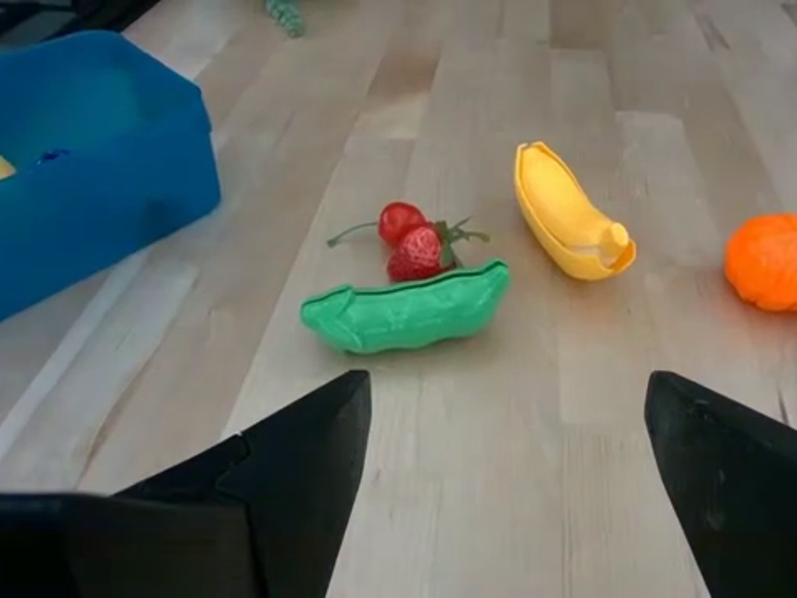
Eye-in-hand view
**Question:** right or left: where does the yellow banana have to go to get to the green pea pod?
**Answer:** left

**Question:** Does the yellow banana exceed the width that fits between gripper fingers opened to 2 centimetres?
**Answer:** Yes.

